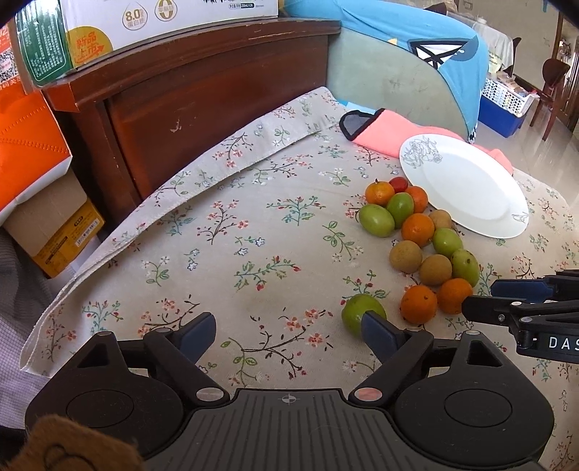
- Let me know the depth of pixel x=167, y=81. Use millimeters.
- 206 millimetres
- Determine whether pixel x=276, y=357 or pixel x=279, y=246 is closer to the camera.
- pixel x=276, y=357
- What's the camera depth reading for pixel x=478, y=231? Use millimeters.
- 239 millimetres
